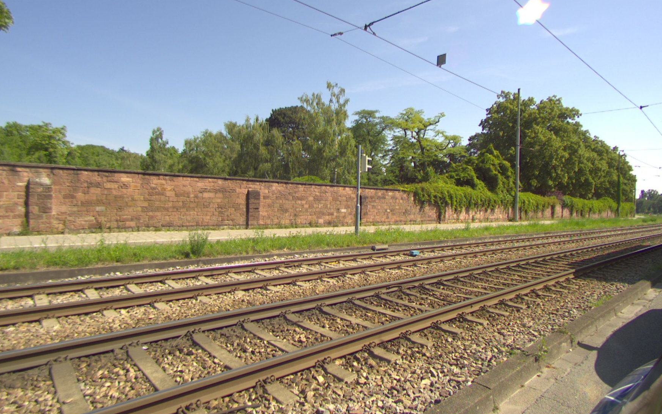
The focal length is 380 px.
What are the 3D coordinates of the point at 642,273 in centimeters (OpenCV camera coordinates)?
(712, 148, 896)

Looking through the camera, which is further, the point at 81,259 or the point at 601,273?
the point at 601,273

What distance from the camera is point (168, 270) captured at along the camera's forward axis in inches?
302

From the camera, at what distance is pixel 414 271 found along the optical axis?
28.8 ft

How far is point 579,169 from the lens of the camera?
57931 millimetres

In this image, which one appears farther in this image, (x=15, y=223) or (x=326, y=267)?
(x=15, y=223)

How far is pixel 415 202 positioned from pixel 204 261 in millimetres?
17527

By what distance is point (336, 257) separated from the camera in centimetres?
1001

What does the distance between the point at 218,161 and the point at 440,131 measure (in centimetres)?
3462

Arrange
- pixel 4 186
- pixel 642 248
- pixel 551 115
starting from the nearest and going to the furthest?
pixel 4 186 → pixel 642 248 → pixel 551 115

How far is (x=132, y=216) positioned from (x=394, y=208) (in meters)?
14.3

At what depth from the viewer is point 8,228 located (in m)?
10.4

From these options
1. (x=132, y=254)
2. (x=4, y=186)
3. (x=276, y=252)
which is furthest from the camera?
(x=4, y=186)

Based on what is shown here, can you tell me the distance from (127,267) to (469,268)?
7206 millimetres

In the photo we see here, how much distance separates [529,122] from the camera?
49.6m

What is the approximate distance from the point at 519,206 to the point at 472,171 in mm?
7813

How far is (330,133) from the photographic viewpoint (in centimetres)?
3804

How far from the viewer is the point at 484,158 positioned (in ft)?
109

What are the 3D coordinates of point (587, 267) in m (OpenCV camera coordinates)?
(6.09, 1.39, 9.26)

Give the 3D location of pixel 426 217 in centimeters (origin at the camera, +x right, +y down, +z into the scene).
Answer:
(615, 66, 2462)

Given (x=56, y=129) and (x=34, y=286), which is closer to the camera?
(x=34, y=286)

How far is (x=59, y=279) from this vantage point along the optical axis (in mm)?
6466

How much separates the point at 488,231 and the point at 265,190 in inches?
418
